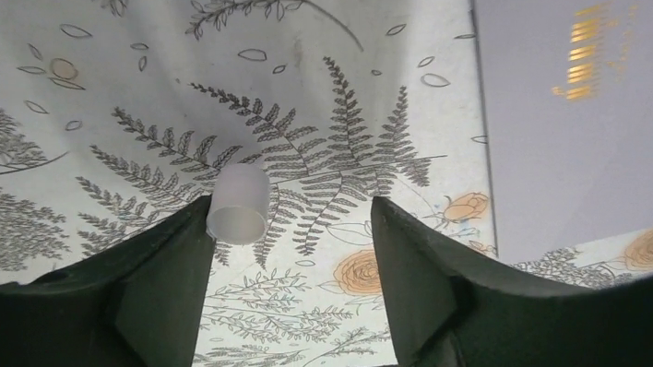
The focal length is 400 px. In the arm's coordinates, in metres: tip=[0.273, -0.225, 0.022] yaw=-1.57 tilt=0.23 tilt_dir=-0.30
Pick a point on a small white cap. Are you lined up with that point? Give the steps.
Small white cap: at (237, 219)
Where the gripper would land: (290, 185)
Error right in the picture ≈ -0.018 m
Error up in the picture ≈ 0.011 m, after correcting for the viewing angle (in raw pixels, the point is below the landing spot)
Picture right, in the arm's axes = (cos(yaw), sin(yaw)) = (cos(-1.57), sin(-1.57)) = (0.001, -1.000)
Picture up, in the arm's axes = (-sin(yaw), cos(yaw)) = (1.000, 0.001)
Move = error right × picture right + error up × picture up = -0.018 × (0.001, -1.000) + 0.011 × (1.000, 0.001) = (0.011, 0.018) m
New position = tip + move = (0.273, -0.225) + (0.011, 0.018) = (0.284, -0.207) m
Length of the move = √(0.011² + 0.018²) = 0.021 m
Lined up (within 0.02 m)? 0.021 ≥ 0.02, so no
